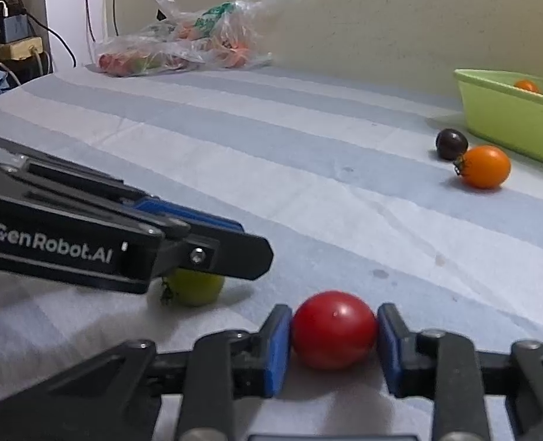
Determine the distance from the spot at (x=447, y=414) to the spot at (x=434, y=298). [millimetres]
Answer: 123 mm
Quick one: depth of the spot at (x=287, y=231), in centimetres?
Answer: 22.9 cm
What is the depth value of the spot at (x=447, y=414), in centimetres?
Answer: 6.1 cm
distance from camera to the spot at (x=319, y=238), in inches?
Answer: 8.8 in
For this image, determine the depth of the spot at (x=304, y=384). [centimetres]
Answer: 13.9 cm
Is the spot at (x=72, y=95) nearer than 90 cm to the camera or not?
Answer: yes
